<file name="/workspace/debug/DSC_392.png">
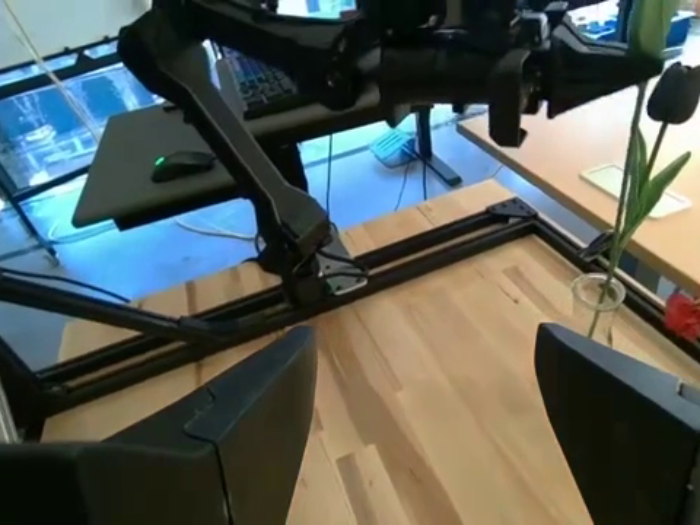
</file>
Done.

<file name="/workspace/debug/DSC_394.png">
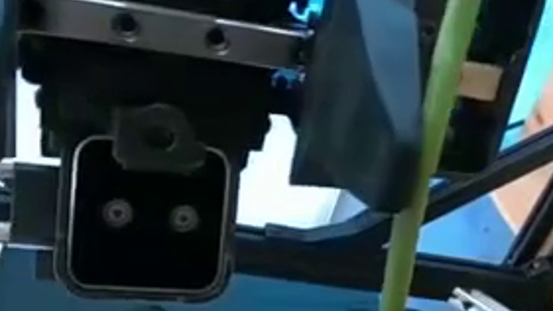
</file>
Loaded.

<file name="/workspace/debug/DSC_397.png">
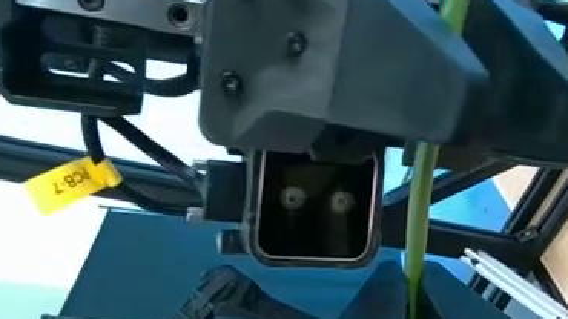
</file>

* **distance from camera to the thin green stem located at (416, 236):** 9.5 cm
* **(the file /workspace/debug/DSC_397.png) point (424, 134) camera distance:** 8.3 cm
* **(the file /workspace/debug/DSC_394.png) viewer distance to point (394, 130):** 8.9 cm
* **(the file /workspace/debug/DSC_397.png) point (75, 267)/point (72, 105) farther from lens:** point (75, 267)
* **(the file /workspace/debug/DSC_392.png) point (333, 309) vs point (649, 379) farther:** point (333, 309)
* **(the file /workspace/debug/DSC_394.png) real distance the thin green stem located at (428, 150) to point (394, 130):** 0.5 cm
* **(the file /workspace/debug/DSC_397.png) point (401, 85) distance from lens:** 8.7 cm
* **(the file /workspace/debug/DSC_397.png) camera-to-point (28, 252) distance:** 259.9 cm
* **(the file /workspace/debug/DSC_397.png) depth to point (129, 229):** 269.5 cm
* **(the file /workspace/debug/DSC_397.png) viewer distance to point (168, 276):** 246.6 cm
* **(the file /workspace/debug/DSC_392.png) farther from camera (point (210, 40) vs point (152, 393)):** point (152, 393)
